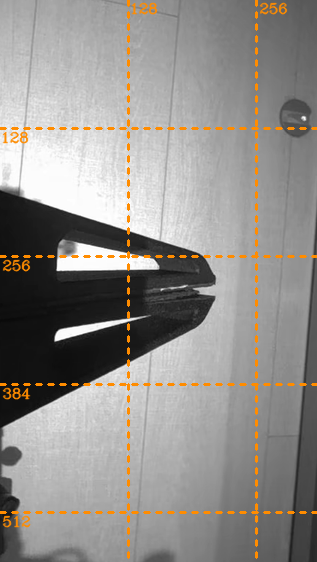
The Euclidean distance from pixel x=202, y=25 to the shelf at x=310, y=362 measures 536 millimetres.
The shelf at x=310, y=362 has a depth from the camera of 738 millimetres.
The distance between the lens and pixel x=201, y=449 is 722 millimetres.
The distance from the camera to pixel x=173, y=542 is 724 millimetres.
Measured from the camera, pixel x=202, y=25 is 671 millimetres away.
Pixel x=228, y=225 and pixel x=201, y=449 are 335 millimetres apart.
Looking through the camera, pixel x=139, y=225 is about 672 millimetres away.
